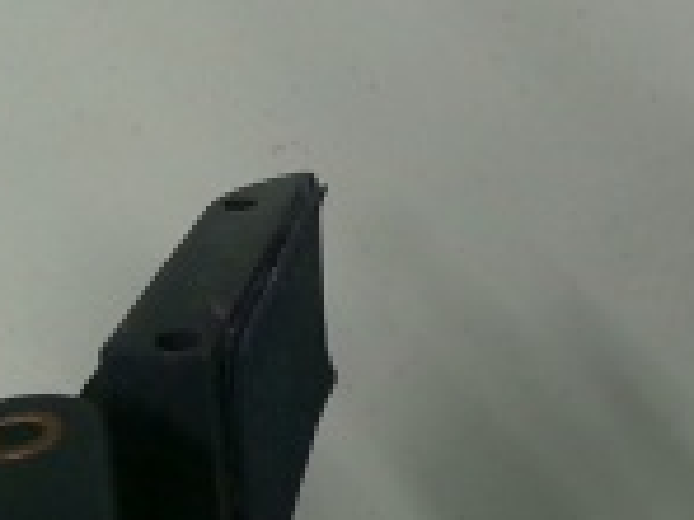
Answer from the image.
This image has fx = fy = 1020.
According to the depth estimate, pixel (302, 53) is one hundred fifty millimetres from the camera.
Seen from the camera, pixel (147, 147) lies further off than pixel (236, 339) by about seventy-three millimetres.
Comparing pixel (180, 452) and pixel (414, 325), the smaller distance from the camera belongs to pixel (180, 452).
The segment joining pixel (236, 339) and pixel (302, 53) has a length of eighty-three millimetres.
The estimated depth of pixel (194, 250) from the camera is eighty-seven millimetres.
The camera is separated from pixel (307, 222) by ninety-five millimetres.
